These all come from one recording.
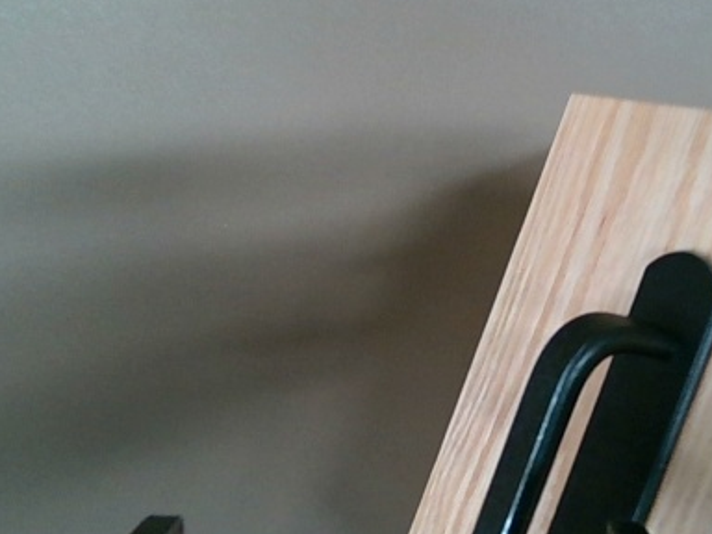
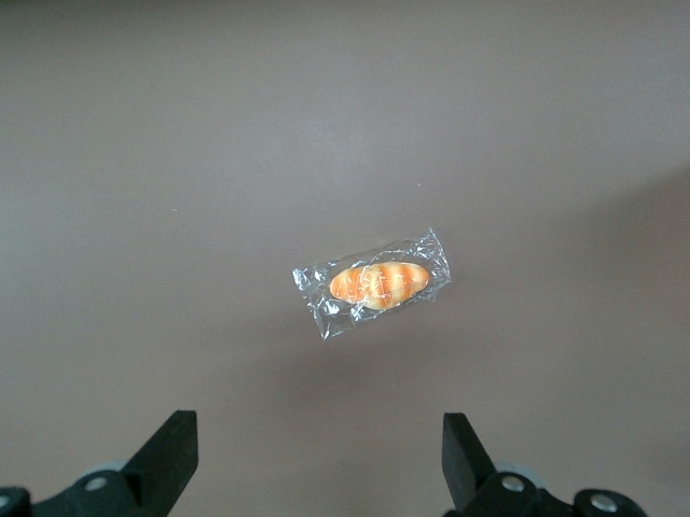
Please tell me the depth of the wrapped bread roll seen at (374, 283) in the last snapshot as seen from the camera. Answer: 55.4 cm
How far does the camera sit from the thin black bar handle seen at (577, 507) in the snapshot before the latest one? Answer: 19.1 cm
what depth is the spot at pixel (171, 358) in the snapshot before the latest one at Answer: 40.5 cm
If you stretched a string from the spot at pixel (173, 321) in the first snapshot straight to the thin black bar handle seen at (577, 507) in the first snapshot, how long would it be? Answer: 26.3 cm
